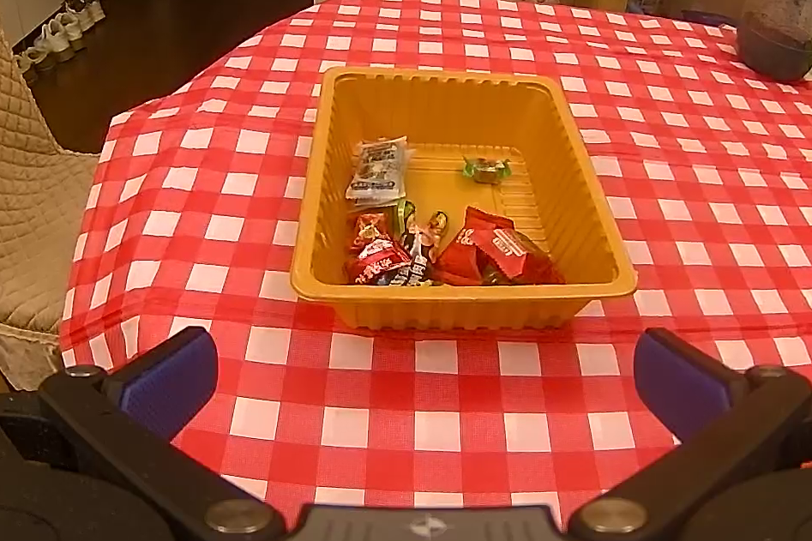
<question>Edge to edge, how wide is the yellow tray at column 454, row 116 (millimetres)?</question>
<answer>216 mm.</answer>
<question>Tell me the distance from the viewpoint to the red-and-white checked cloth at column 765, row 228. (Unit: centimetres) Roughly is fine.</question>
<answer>54 cm.</answer>
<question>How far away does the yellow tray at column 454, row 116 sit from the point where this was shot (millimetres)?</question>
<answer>593 mm.</answer>
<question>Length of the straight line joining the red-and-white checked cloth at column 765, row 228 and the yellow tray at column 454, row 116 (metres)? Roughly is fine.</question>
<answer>0.32 m.</answer>
